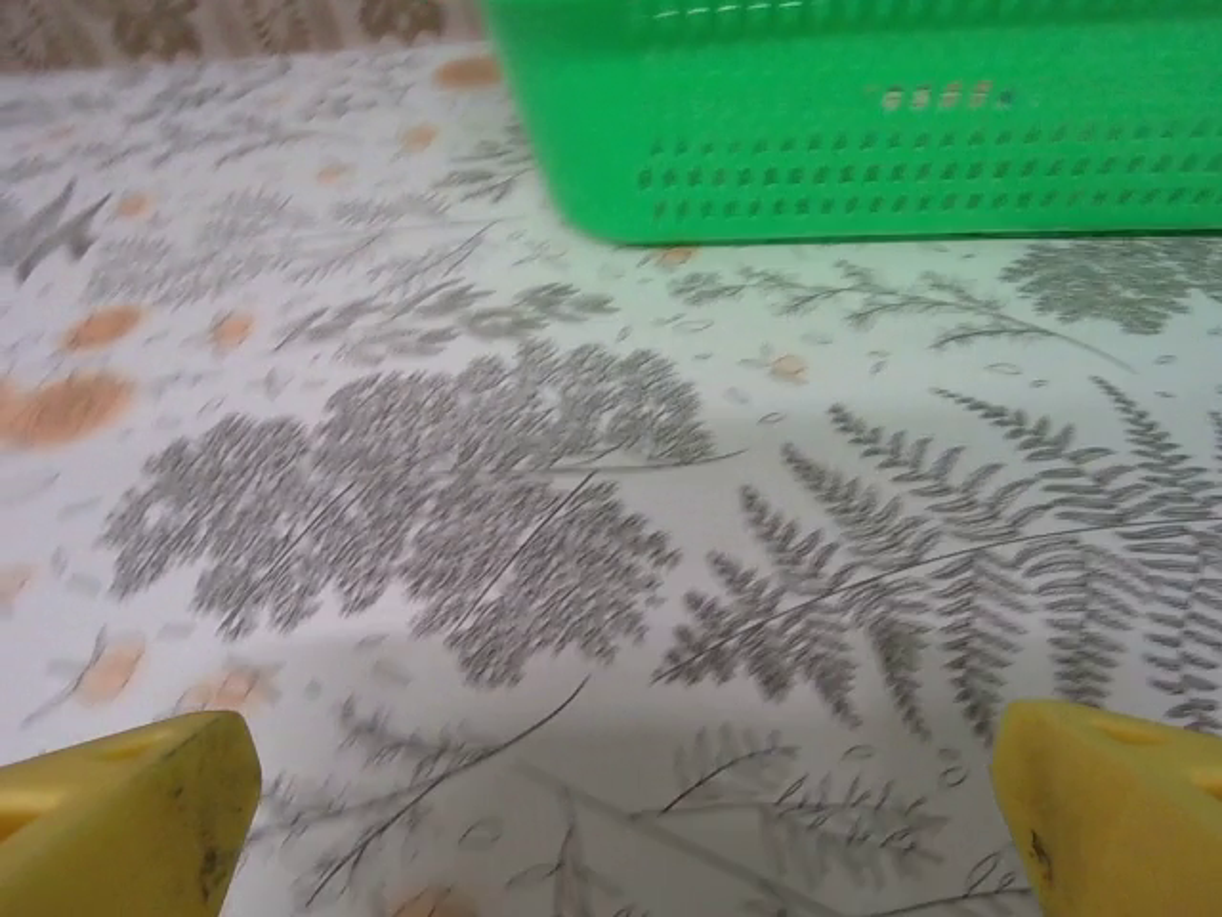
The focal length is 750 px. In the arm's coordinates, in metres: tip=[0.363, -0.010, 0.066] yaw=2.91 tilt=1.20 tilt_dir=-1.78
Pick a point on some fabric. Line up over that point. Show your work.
Fabric: pixel (617, 581)
Where the gripper would land: (642, 859)
Offset right in the image ≈ -0.003 m
Offset up in the image ≈ 0.058 m
Image right, in the arm's axes = (cos(yaw), sin(yaw)) = (cos(2.91), sin(2.91)) = (-0.973, 0.230)
Image up, in the arm's axes = (-sin(yaw), cos(yaw)) = (-0.230, -0.973)
Move = offset right · image right + offset up · image up = -0.003 · (-0.973, 0.230) + 0.058 · (-0.230, -0.973) = (-0.010, -0.057) m
Goal = tip + move = (0.363, -0.010) + (-0.010, -0.057) = (0.353, -0.067) m
Length of the move = √((-0.010)² + (-0.057)²) = 0.058 m
Lined up already (within 0.02 m)? 0.058 ≥ 0.02, so no
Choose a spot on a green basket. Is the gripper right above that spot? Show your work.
Green basket: pixel (684, 119)
Where the gripper would land: (642, 859)
Offset right in the image ≈ 0.020 m
Offset up in the image ≈ 0.169 m
Image right, in the arm's axes = (cos(yaw), sin(yaw)) = (cos(2.91), sin(2.91)) = (-0.973, 0.230)
Image up, in the arm's axes = (-sin(yaw), cos(yaw)) = (-0.230, -0.973)
Move = offset right · image right + offset up · image up = 0.020 · (-0.973, 0.230) + 0.169 · (-0.230, -0.973) = (-0.058, -0.160) m
Goal = tip + move = (0.363, -0.010) + (-0.058, -0.160) = (0.305, -0.170) m
Length of the move = √((-0.058)² + (-0.160)²) = 0.170 m
Lined up (within 0.02 m)? 0.170 ≥ 0.02, so no
